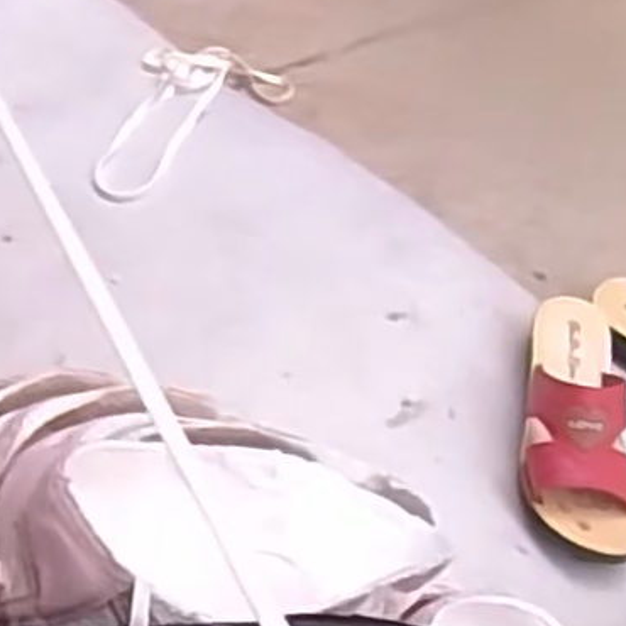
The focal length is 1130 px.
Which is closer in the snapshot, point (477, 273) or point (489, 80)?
point (477, 273)

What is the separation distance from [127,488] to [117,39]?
73.3cm

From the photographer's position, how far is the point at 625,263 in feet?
3.365

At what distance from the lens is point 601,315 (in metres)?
0.922

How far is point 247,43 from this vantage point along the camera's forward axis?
1182 mm

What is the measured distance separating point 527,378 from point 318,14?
1.719ft

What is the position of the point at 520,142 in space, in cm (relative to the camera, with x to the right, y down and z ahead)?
(20.9, -17.1, 112.8)

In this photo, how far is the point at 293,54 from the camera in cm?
117.7

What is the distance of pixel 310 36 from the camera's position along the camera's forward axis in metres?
1.198

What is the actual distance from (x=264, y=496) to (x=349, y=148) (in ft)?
1.906

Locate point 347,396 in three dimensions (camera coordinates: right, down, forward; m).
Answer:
(0.028, 0.067, 0.910)

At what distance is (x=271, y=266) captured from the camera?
0.989 m

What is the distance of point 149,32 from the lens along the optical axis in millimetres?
1182

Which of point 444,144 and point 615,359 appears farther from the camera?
point 444,144

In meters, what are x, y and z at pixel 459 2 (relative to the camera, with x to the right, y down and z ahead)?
(0.170, -0.360, 1.298)

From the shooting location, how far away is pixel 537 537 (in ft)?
2.746

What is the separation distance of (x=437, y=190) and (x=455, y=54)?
22.7 cm

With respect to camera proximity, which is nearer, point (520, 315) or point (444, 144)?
point (520, 315)

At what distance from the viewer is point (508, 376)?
916 millimetres

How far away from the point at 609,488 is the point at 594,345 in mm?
137

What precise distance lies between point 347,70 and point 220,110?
0.146 meters
